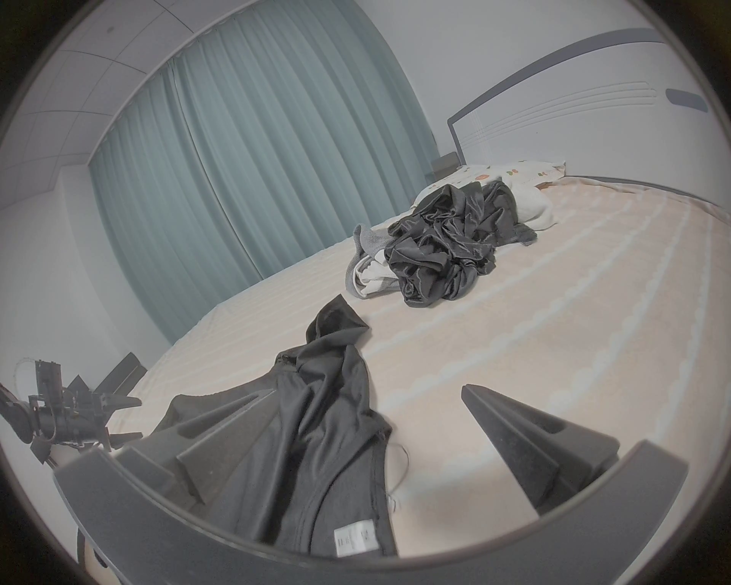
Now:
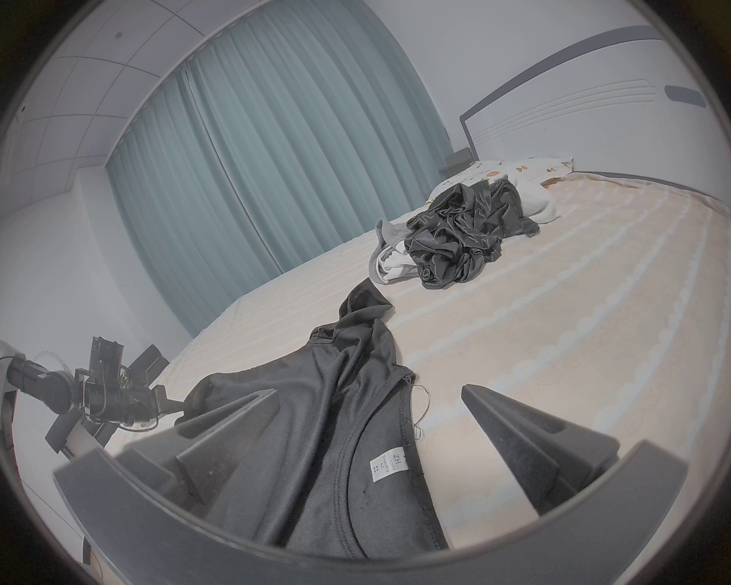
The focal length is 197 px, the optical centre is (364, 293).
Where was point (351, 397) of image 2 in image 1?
[315, 447]
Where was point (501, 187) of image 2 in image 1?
[495, 189]
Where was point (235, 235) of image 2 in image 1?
[214, 239]
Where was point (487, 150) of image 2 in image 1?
[474, 154]
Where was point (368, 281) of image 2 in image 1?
[340, 299]
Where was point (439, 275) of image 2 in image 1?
[424, 291]
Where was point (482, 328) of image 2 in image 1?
[477, 362]
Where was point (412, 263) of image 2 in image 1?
[393, 276]
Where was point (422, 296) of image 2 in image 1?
[404, 317]
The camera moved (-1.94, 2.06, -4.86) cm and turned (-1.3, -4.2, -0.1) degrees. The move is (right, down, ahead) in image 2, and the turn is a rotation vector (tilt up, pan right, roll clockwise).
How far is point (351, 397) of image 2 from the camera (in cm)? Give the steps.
Match in image 1: (315, 447)
Lens distortion: too large to triangulate
Estimated depth ≈ 19.6 cm
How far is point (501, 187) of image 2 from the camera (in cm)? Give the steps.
Match in image 1: (495, 189)
Lens distortion: too large to triangulate
Estimated depth ≈ 31.7 cm
